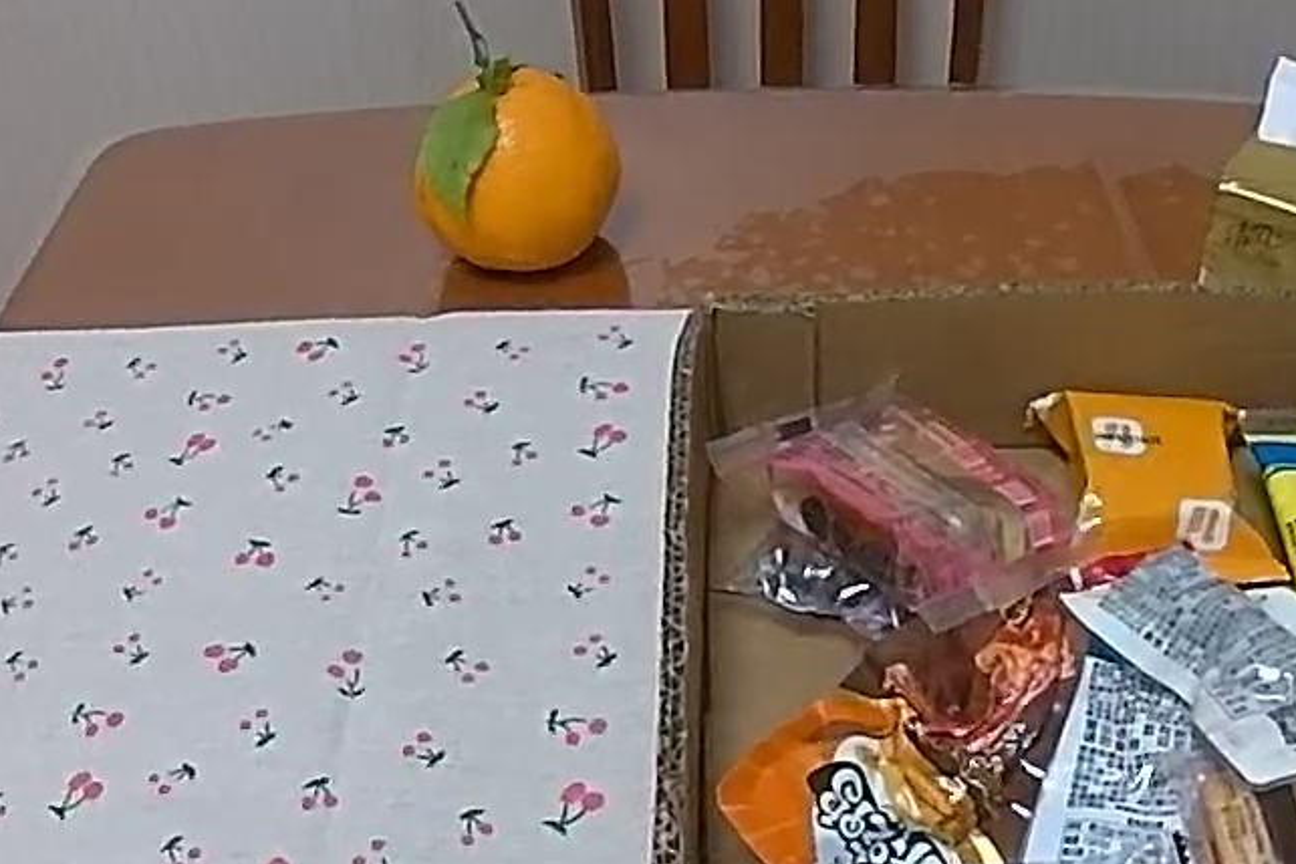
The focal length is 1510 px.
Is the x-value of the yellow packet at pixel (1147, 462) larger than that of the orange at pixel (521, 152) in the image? yes
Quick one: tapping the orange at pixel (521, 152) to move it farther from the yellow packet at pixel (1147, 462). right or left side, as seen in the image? right
